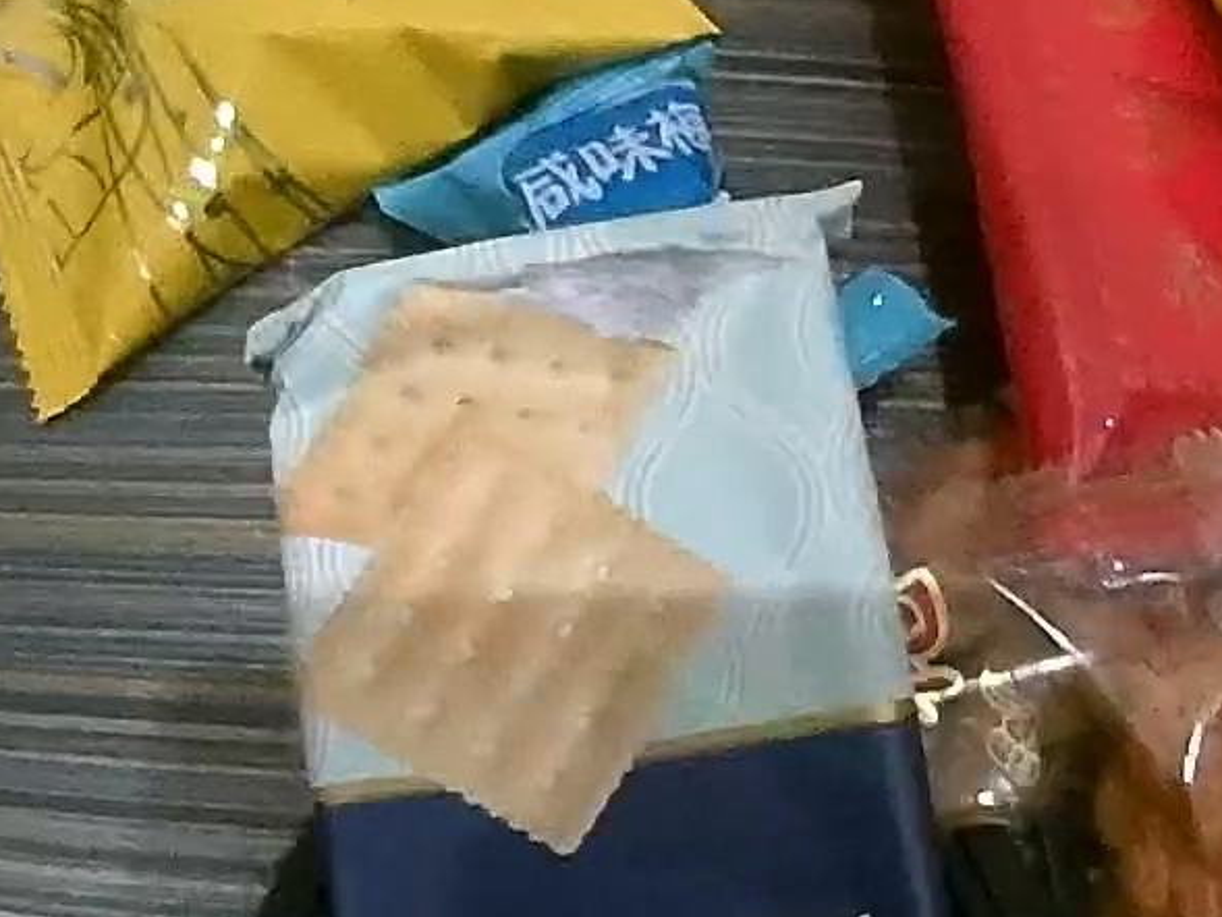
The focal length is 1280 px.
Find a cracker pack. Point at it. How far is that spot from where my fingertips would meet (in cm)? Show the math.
Where the fingertips would meet: pixel (642, 844), depth ≈ 13.1 cm
Cracker pack: pixel (604, 669), depth ≈ 10.3 cm
Ahead = object depth − fingertip depth = 10.3 − 13.1 = -2.8 cm
Right of the fingertips ≈ -0.3 cm
Down from the fingertips ≈ -2.2 cm
Straight-line distance = √(ahead² + right² + down²) = √((-2.8)² + (-0.3)² + (-2.2)²) = 3.6 cm
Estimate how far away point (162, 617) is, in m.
0.142
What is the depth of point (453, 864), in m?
0.100
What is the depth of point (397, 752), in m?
0.102
